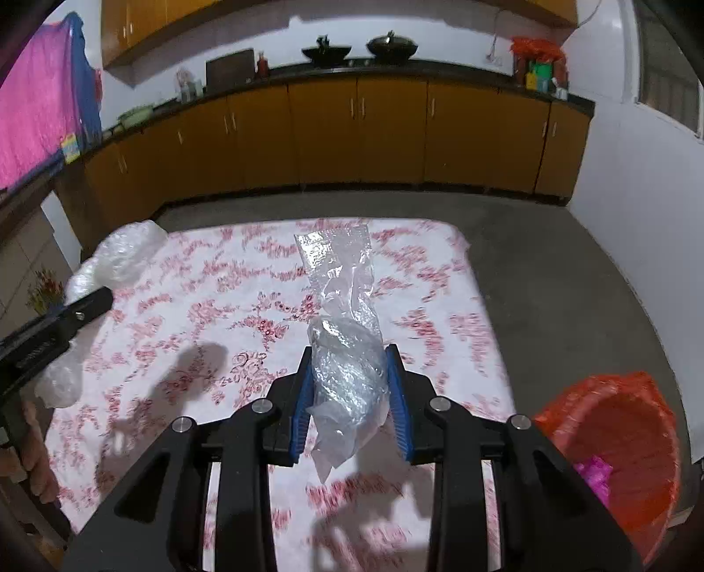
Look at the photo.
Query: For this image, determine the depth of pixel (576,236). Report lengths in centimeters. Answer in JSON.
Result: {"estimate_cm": 123.8}
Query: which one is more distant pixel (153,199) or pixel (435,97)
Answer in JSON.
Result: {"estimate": "pixel (153,199)"}
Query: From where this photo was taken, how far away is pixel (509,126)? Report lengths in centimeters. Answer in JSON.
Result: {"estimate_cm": 119.2}
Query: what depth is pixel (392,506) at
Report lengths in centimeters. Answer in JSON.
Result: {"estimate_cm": 15.0}
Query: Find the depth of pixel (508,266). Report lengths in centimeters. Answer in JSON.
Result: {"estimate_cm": 107.4}
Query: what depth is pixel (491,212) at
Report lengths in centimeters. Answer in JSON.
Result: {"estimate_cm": 140.6}
